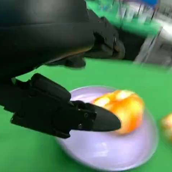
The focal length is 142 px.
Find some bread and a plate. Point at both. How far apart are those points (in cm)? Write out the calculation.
Bread: pixel (125, 107), depth ≈ 28.7 cm
Plate: pixel (130, 157), depth ≈ 23.8 cm
Offset across the image ≈ 7.9 cm
Depth offset = 28.7 - 23.8 = 4.9 cm
Distance = √(offset across the image² + depth offset²) = √(7.9² + 4.9²) = 9.3 cm
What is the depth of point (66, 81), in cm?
38.6
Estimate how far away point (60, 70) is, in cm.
42.3
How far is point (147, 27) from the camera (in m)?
0.93
